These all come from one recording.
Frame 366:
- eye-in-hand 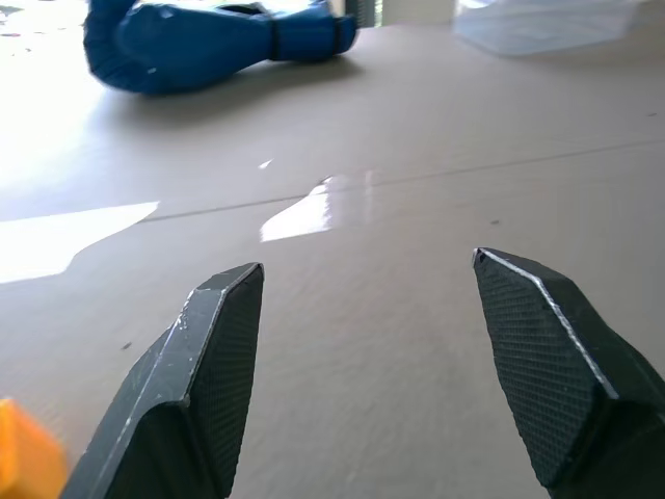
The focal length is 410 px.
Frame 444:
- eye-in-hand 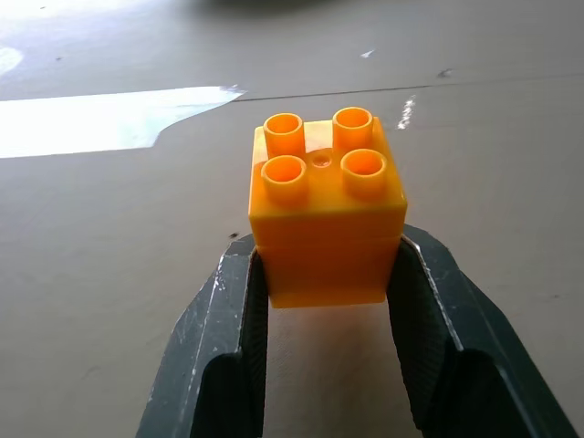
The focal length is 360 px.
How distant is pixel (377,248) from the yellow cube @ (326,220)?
approx. 0.014 metres
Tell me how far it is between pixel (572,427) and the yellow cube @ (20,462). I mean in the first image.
approx. 0.144 metres
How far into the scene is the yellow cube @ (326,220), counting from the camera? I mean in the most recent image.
approx. 0.075 metres
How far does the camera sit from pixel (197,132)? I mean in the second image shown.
approx. 0.187 metres
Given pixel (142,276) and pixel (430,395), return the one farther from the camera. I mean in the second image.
pixel (142,276)
